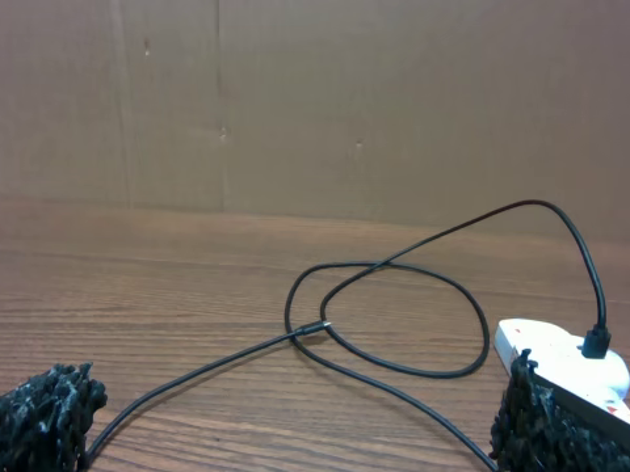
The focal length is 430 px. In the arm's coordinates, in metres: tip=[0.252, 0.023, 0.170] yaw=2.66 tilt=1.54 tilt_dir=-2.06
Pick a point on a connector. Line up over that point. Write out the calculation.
Connector: at (596, 341)
Spot straight below the gripper: below the picture
Error right in the picture ≈ 0.203 m
Error up in the picture ≈ 0.153 m
Picture right, in the arm's axes = (cos(yaw), sin(yaw)) = (cos(2.66), sin(2.66)) = (-0.886, 0.463)
Picture up, in the arm's axes = (-sin(yaw), cos(yaw)) = (-0.463, -0.886)
Move = error right * picture right + error up * picture up = 0.203 * (-0.886, 0.463) + 0.153 * (-0.463, -0.886) = (-0.251, -0.042) m
Goal = tip + move = (0.252, 0.023) + (-0.251, -0.042) = (0.001, -0.019) m
Distance to move = sqrt((-0.251)^2 + (-0.042)^2) = 0.254 m
Already lined up (within 0.02 m)? 0.254 >= 0.02, so no
